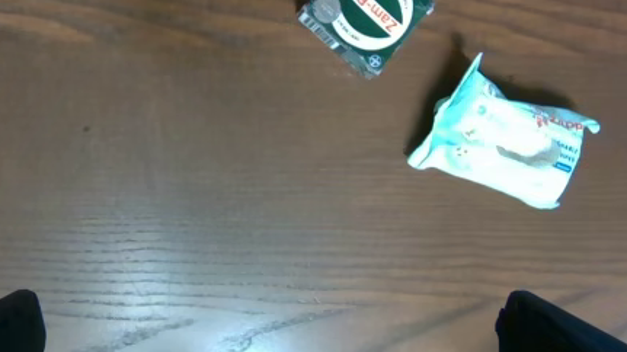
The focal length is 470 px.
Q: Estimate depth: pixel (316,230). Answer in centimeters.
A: Approximately 33.0 cm.
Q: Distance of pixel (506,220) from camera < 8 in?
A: no
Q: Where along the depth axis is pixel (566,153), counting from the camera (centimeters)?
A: Roughly 32.9 cm from the viewpoint.
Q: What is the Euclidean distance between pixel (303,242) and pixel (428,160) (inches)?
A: ~4.0 in
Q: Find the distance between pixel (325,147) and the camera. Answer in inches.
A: 12.8 in or so.
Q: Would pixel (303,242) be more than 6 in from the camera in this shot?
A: yes
